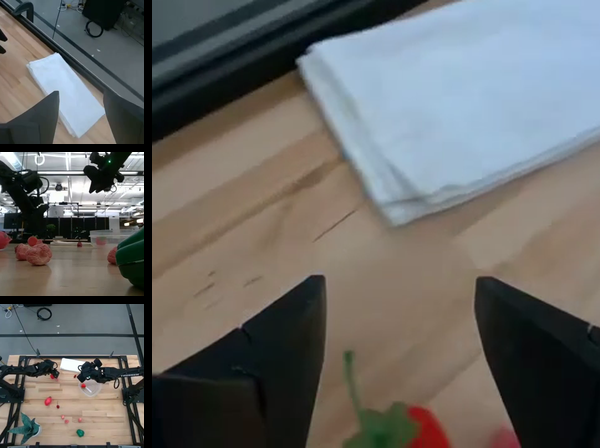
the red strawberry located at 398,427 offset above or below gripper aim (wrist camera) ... 3 in down
